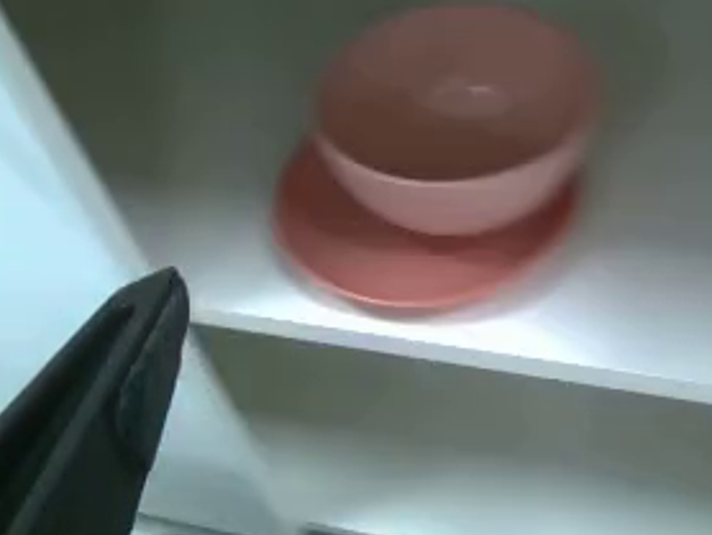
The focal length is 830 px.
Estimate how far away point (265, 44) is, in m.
0.528
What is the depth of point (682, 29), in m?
0.486
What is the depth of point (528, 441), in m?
0.661
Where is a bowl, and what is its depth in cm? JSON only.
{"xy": [459, 90], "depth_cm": 45.2}
